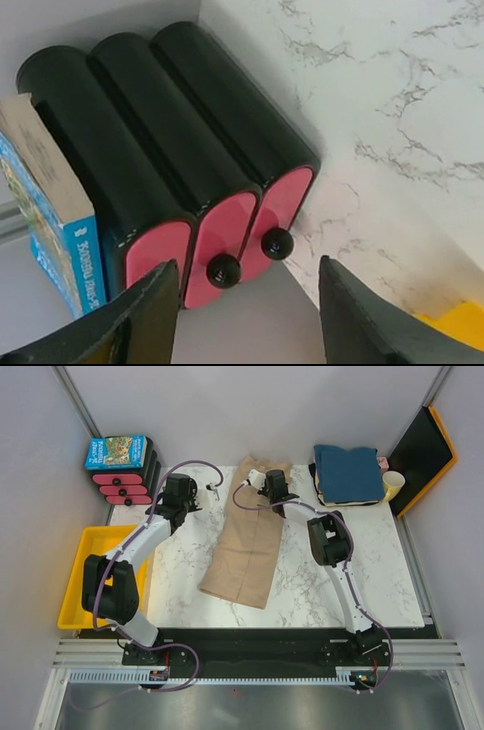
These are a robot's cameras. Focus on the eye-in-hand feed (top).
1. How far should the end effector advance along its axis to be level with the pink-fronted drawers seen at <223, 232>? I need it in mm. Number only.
145
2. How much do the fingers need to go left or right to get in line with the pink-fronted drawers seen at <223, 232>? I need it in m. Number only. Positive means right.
-0.021
